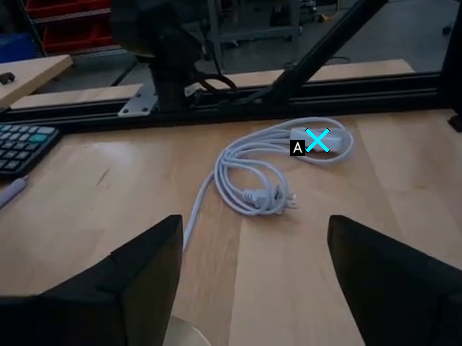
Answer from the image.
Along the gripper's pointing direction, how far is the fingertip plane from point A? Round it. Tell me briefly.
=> Roughly 9 in ahead of the tips.
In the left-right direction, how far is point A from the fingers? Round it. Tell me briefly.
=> Maybe 3 in to the right.
